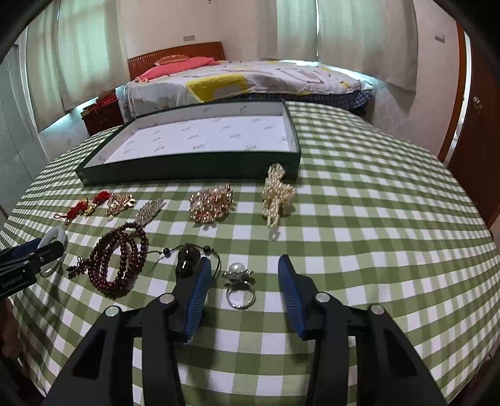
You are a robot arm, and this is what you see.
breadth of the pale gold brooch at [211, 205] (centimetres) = 4.1
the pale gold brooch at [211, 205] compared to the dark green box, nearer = pale gold brooch
